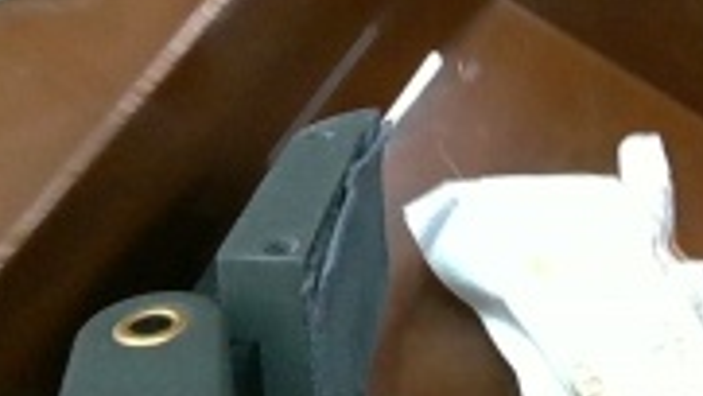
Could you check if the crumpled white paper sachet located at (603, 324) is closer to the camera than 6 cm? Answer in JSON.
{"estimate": false}
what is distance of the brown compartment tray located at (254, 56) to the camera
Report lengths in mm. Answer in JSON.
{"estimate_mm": 110}
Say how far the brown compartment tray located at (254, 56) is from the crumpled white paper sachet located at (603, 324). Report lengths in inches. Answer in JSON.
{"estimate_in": 2.3}
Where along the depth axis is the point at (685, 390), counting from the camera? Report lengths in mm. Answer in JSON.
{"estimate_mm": 110}
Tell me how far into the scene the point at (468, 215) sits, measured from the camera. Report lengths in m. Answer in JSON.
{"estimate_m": 0.118}
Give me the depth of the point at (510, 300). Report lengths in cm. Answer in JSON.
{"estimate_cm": 11.5}
